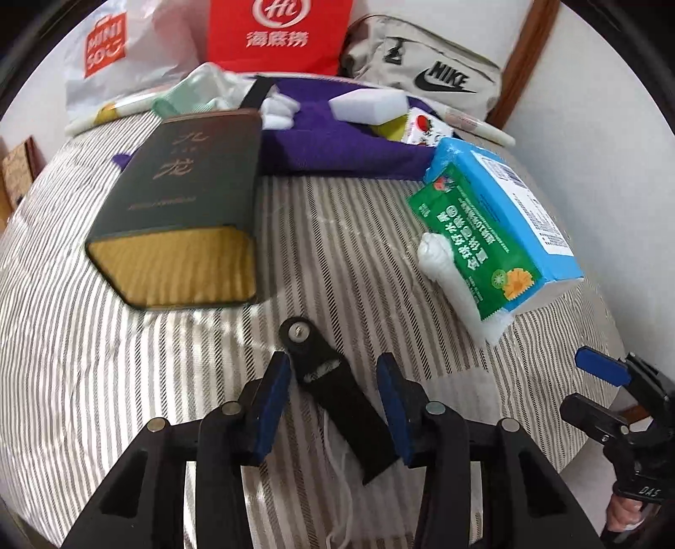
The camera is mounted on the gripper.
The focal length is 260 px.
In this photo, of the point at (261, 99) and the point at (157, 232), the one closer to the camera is the point at (157, 232).
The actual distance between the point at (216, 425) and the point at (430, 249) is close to 154mm.
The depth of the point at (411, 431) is 70mm.
